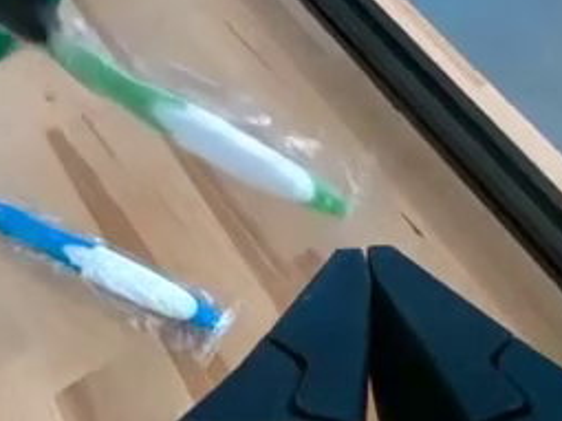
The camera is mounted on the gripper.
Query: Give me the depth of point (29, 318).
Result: Around 289mm
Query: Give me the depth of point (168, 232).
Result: Around 302mm
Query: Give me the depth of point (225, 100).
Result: Around 331mm
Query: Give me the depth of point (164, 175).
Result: Around 315mm
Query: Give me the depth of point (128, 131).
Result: Around 326mm
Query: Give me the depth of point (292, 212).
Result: Around 303mm
